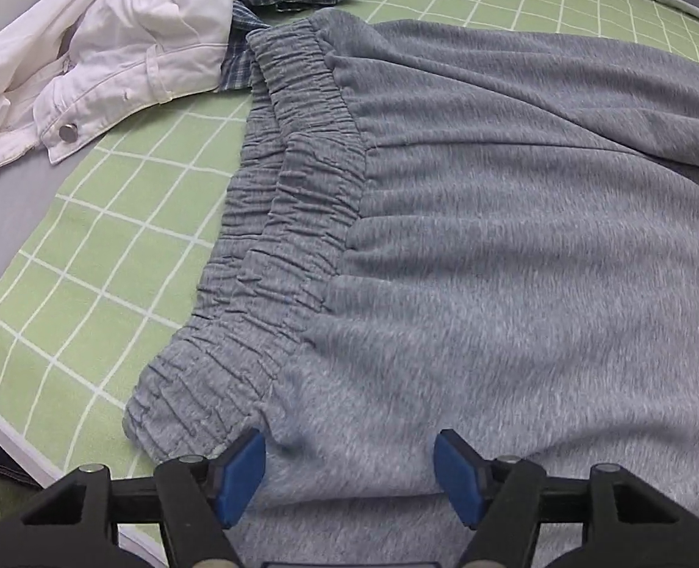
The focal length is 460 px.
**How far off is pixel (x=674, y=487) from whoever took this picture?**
I'd say 13.9 centimeters.

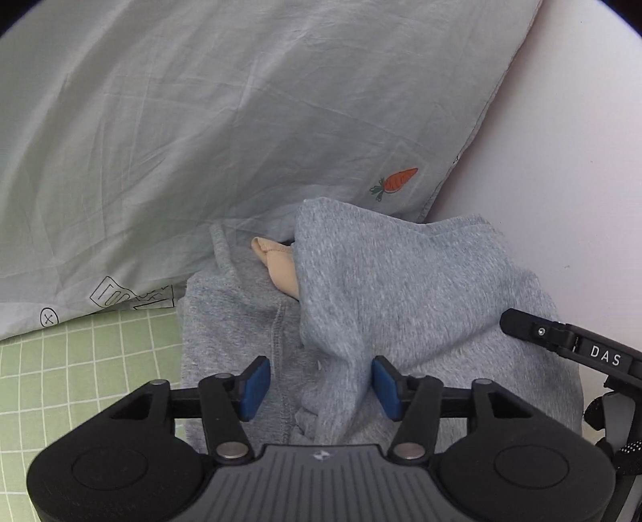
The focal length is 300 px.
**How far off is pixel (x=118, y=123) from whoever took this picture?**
I'd say 17.8 centimeters.

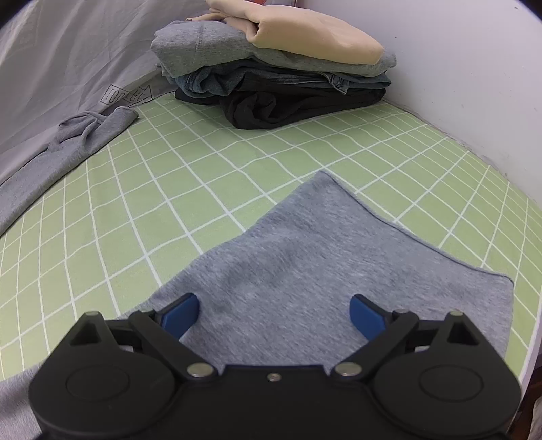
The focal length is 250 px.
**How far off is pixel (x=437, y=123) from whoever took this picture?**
I'd say 36.4 centimeters.

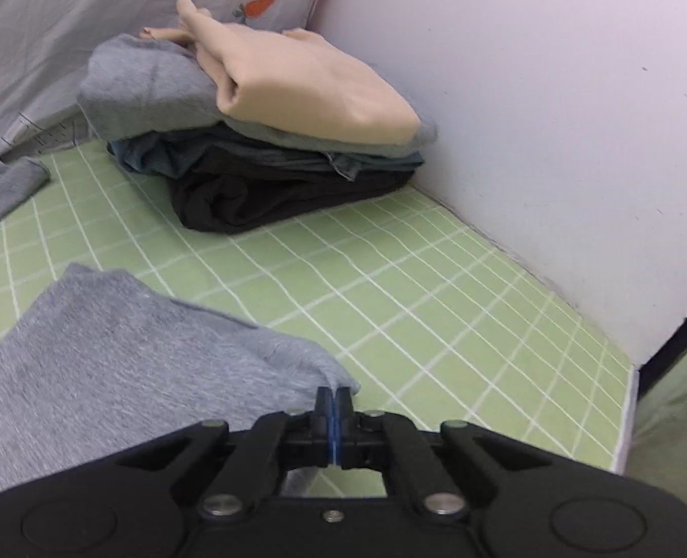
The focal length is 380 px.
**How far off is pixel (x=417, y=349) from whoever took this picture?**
I'd say 28.4 centimeters.

